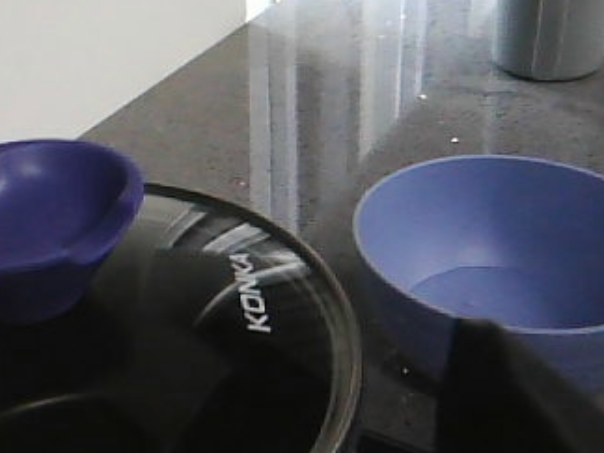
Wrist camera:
### Determine if the end effector, advanced 20 centimeters along its pointing direction, would still be short of the lid knob located at (43, 209).
no

### What forward distance along the tool axis separates the fingertips from the light blue bowl located at (549, 248)?
The forward offset of the light blue bowl located at (549, 248) from the gripper's fingertips along the tool axis is 32.9 centimeters.

### Does the lid knob located at (43, 209) lie left or right of the jaws?
Aligning the TCP with the lid knob located at (43, 209) requires a shift to the left.

